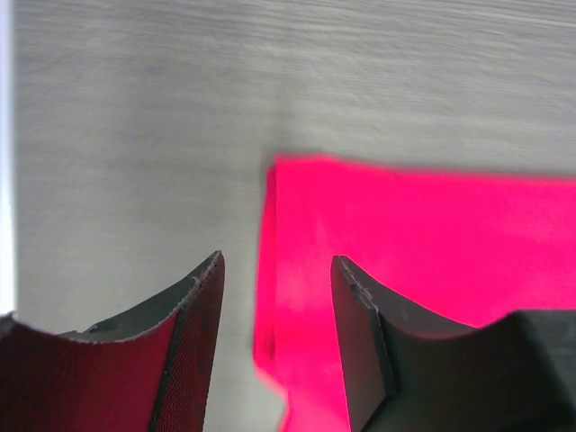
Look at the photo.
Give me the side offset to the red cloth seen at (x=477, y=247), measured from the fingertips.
Right 14.0 centimeters
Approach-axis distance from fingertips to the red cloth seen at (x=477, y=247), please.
About 6.3 centimeters
